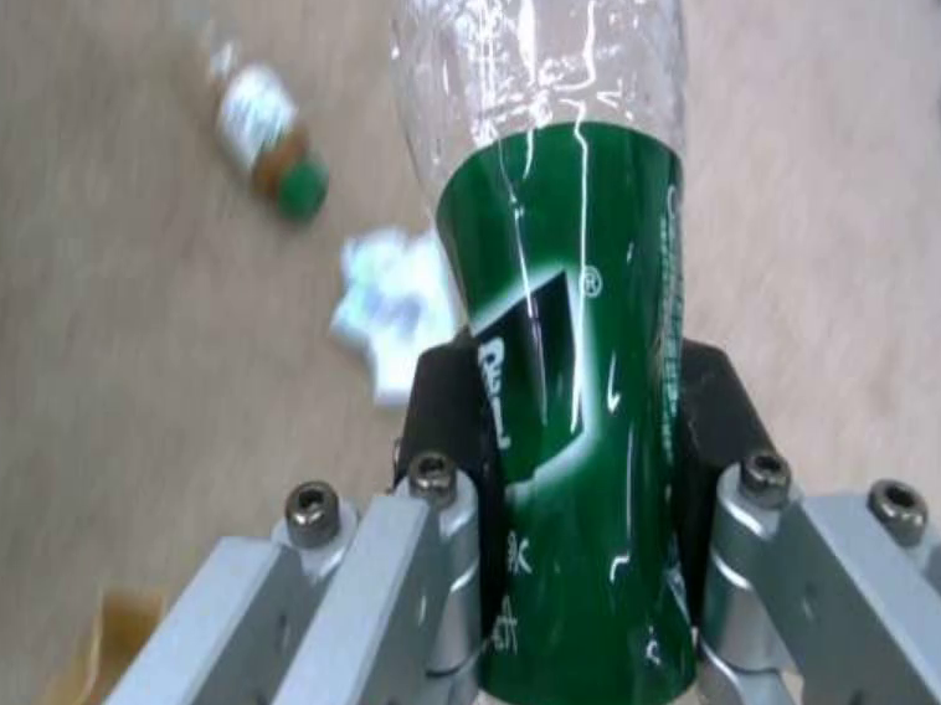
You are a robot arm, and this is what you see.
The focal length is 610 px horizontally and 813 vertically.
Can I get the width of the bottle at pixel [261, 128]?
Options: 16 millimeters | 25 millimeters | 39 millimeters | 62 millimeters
62 millimeters
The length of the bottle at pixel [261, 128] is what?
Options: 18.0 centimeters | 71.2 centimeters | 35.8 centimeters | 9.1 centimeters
18.0 centimeters
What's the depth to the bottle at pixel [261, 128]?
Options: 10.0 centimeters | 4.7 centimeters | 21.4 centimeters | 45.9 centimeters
45.9 centimeters
